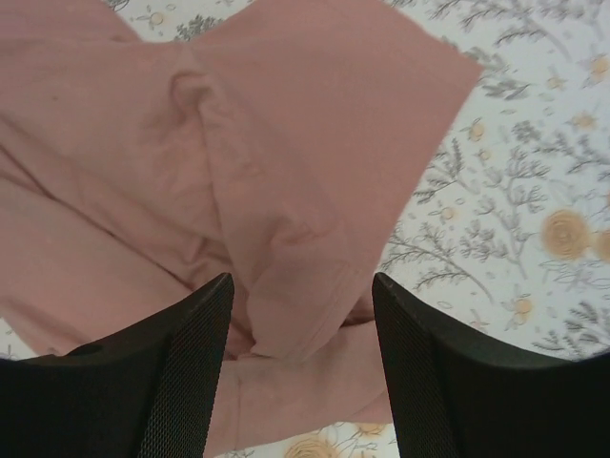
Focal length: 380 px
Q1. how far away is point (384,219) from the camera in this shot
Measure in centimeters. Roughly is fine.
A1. 28 centimeters

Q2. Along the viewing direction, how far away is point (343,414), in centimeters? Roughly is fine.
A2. 27 centimeters

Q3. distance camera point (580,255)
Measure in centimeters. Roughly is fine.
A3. 29 centimeters

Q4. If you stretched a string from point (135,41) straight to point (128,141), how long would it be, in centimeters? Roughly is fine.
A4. 8 centimeters

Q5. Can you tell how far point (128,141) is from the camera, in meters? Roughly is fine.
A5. 0.27 meters

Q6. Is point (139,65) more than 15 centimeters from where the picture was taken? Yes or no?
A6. yes

